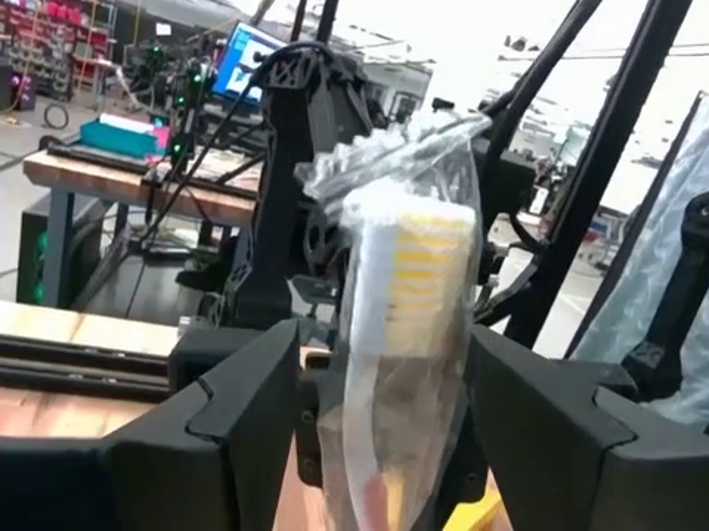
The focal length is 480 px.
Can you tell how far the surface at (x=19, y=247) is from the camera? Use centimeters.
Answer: Approx. 189 cm.
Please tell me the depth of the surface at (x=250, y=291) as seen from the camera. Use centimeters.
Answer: Approx. 52 cm.
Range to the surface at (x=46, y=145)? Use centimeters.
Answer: Approx. 151 cm.
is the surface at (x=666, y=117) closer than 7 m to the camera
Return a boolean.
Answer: True
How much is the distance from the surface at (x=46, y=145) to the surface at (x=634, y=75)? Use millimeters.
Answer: Approx. 1640 mm.
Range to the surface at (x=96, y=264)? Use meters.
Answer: Approx. 2.17 m.
